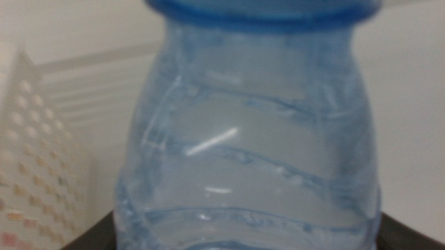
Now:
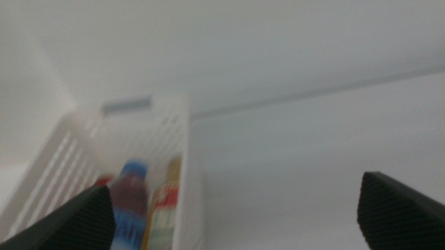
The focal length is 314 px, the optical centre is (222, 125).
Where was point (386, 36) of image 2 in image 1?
out of view
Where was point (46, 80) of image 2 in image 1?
out of view
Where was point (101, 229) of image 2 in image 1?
on the gripper
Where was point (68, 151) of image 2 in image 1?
out of view
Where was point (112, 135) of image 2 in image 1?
out of view
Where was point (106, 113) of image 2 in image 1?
out of view
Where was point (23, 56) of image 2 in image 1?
out of view
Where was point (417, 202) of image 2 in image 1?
on the gripper
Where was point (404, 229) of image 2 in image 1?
on the gripper
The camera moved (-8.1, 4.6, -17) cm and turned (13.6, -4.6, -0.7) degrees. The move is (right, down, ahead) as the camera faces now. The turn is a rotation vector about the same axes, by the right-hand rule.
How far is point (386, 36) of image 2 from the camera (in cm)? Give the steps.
Match in image 1: out of view, so can't triangulate
Depth by eye ≈ 59.6 cm
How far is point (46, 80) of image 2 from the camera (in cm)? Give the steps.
Match in image 1: out of view, so can't triangulate
Depth by eye ≈ 58.5 cm
